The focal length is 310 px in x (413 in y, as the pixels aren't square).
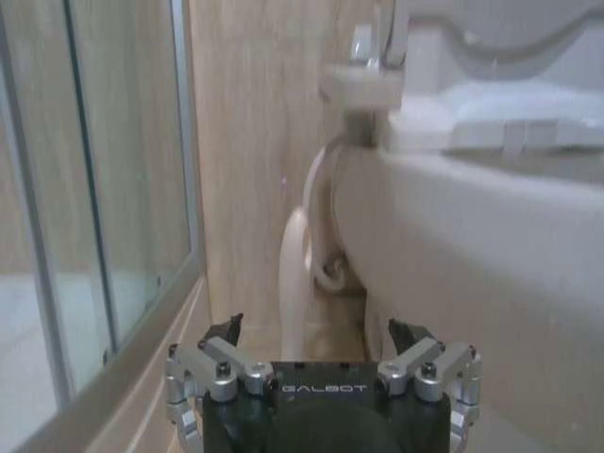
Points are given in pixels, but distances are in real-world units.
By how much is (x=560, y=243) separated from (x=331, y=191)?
475 millimetres

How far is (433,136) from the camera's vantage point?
0.407 meters

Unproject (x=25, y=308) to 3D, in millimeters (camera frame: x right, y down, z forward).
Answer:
(-275, 54, 305)

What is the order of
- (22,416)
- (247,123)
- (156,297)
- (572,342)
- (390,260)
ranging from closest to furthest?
(572,342)
(22,416)
(390,260)
(156,297)
(247,123)

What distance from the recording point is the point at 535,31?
0.444 metres

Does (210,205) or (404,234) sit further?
(210,205)

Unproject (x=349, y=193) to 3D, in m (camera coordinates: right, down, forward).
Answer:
(0.085, -0.055, 0.552)

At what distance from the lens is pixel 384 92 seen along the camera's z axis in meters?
0.286

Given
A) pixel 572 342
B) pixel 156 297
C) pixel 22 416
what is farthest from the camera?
pixel 156 297

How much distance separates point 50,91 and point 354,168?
41.1 centimetres

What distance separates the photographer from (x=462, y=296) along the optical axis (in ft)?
0.946

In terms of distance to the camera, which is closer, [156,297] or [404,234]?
[404,234]

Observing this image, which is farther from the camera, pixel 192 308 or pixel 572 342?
pixel 192 308

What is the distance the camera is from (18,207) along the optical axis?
299mm

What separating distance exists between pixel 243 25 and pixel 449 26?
0.433 m

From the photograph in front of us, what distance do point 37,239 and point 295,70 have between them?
53.1cm

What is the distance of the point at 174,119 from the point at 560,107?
684mm

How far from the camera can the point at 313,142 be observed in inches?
27.37

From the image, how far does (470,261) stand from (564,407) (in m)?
0.102

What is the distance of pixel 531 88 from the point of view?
0.465m

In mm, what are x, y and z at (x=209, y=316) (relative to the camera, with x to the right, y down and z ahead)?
(-221, 145, 727)

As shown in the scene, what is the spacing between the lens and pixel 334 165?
0.618 meters

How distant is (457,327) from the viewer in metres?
0.298
